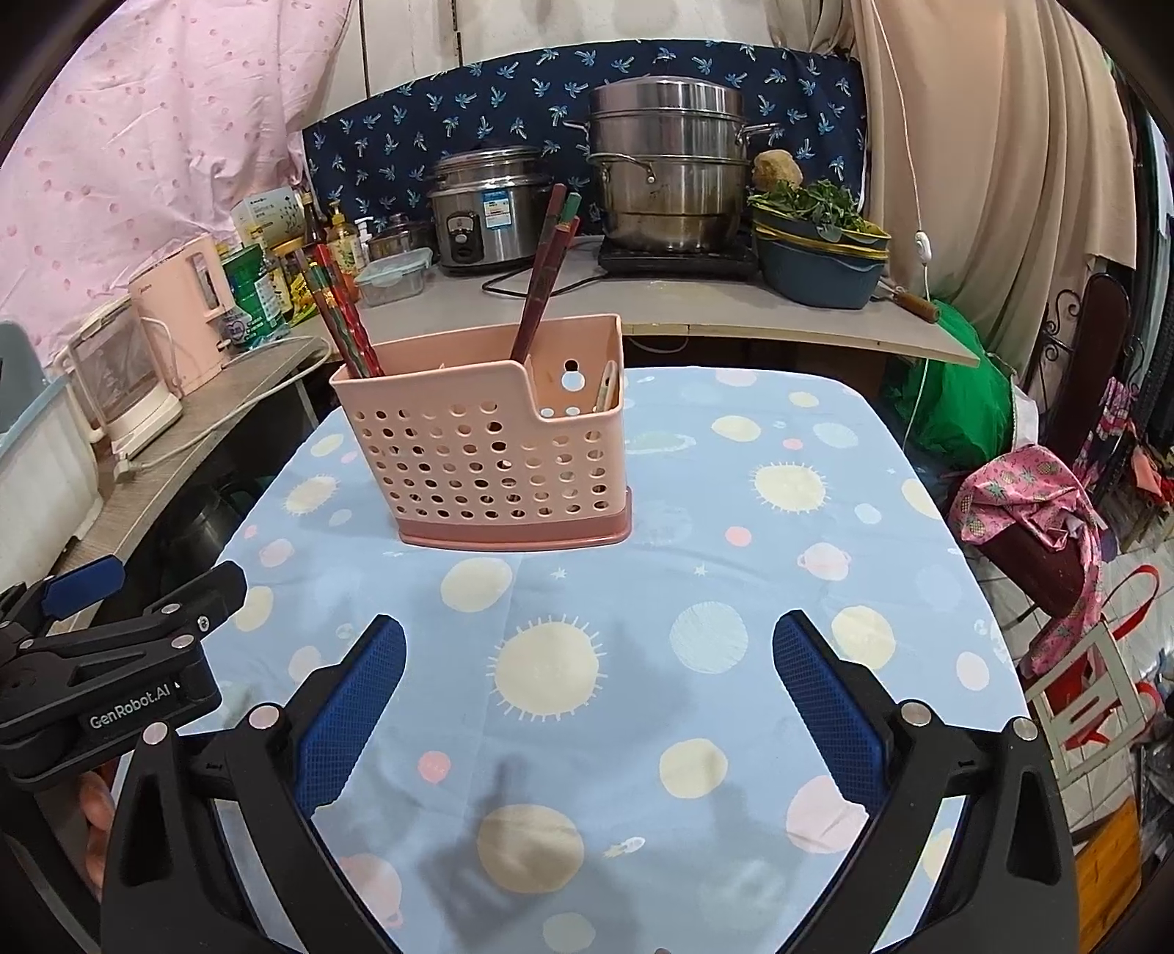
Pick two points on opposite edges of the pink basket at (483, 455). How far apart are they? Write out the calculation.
True span ~ 15.7 cm
Opposite edges: (473, 329), (495, 550)
Span in pixels = sqrt((495 - 473)**2 + (550 - 329)**2) = 222 px
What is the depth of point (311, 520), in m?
0.370
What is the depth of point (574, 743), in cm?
21.5
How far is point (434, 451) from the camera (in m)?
0.274
